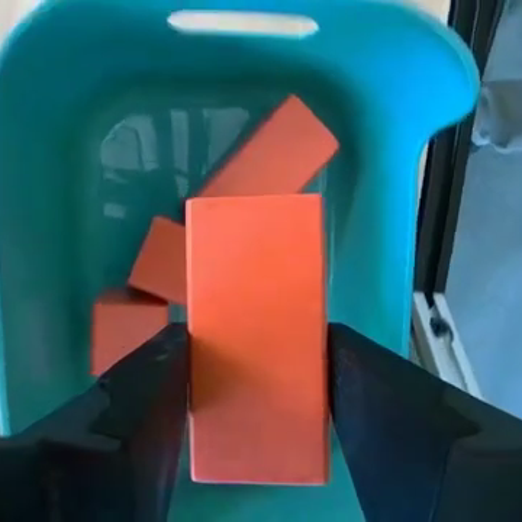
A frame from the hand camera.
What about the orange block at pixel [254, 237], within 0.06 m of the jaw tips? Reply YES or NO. YES.
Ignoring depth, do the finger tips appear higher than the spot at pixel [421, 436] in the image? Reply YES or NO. YES.
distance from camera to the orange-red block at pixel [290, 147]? Approx. 0.185 m.
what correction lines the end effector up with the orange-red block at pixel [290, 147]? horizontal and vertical 0.017 m to the right, then 0.036 m up.
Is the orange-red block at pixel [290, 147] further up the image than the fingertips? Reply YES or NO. YES.
